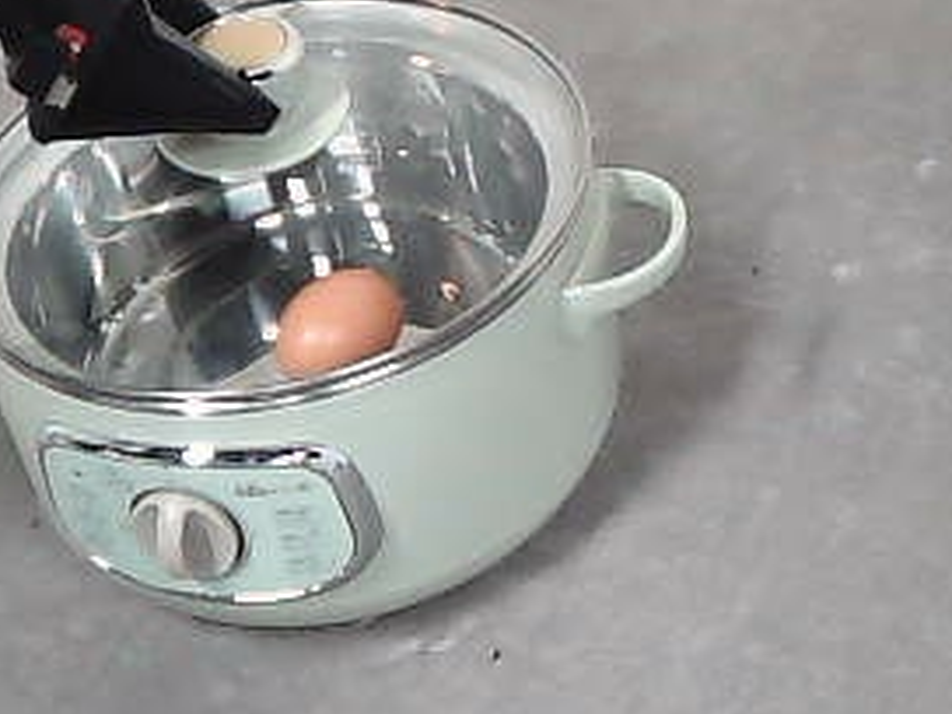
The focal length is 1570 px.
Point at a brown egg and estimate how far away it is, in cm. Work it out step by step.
Pixel: (344, 316)
Edges: (278, 342), (399, 297)
Size in pixels = √((399 − 278)² + (342 − 297)²) = 129 px
Real size ≈ 5.2 cm
Depth = focal length × real size / size in pixels = 1570 × 5.2 / 129 = 63.3 cm
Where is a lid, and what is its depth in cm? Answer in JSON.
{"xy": [134, 271], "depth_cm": 63.2}
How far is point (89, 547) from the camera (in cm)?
56.3
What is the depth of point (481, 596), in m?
0.61
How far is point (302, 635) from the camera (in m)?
0.60
